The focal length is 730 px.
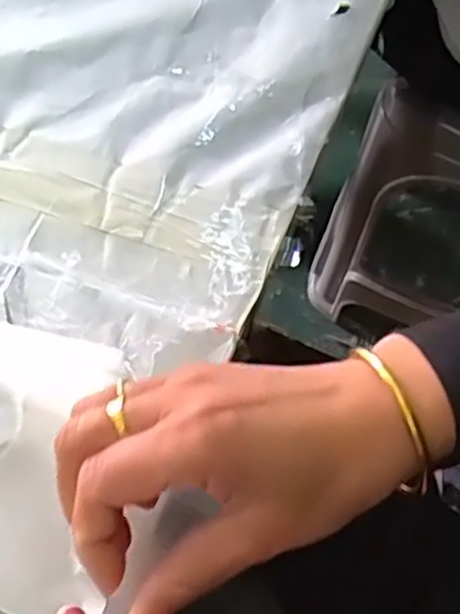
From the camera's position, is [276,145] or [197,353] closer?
[197,353]

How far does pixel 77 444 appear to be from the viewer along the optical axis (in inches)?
10.98

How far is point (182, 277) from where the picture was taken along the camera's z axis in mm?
401

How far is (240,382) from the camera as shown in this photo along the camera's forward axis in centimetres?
28.5

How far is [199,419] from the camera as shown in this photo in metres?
0.26

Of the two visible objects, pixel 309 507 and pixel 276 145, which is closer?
pixel 309 507

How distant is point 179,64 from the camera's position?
474 millimetres

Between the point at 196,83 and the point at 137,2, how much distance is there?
0.09m

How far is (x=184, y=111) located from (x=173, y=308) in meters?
0.14

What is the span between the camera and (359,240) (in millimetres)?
1016

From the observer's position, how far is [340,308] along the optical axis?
114.7cm

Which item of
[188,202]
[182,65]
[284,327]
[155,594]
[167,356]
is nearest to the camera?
[155,594]

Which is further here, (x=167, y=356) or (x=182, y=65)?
(x=182, y=65)

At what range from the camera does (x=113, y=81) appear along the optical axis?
0.47 meters

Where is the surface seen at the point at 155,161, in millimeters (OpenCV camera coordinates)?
(-45, -89, 437)

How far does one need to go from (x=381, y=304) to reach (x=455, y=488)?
2.495 ft

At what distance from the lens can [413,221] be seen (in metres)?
1.27

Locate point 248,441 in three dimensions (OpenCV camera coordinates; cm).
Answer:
(0.6, 4.7, 26.1)

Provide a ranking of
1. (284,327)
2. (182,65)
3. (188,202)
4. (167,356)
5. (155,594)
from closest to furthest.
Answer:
1. (155,594)
2. (167,356)
3. (188,202)
4. (182,65)
5. (284,327)

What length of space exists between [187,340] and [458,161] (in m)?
0.55

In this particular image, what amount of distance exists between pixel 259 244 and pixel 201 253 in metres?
0.03

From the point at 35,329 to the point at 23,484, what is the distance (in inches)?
3.81

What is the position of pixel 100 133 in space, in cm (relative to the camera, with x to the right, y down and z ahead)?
(-8.1, -10.9, 44.7)
